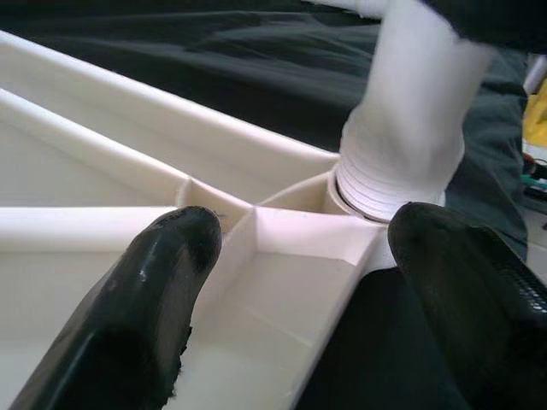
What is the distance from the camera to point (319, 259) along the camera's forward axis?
0.17 metres

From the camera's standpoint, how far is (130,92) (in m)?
0.24

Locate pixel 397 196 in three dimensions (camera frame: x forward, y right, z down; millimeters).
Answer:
(146, 51, -3)

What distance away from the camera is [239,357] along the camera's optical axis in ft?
0.46

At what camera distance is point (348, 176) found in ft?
0.50

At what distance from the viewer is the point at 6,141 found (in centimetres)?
22.4

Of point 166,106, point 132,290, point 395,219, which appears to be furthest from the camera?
point 166,106

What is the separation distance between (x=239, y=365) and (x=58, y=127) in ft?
0.59

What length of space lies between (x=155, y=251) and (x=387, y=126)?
9.6 cm

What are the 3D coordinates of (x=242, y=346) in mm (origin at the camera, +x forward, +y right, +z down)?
(143, -14, 58)

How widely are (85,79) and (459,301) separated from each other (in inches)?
11.03

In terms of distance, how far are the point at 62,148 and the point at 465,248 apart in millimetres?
231

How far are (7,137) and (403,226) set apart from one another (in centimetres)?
25.4

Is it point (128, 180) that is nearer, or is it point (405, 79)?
point (405, 79)

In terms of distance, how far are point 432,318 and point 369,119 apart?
3.11 inches

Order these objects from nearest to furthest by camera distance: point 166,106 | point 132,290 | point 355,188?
point 132,290, point 355,188, point 166,106

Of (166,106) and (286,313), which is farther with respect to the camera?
(166,106)

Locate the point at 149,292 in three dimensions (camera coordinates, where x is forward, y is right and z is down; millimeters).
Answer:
(61, -22, 16)

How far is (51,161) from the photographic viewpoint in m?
0.21

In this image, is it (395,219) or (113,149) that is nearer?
(395,219)

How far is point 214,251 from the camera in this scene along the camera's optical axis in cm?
9.5

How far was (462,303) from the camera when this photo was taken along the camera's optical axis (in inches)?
2.74

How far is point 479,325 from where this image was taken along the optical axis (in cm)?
6.5
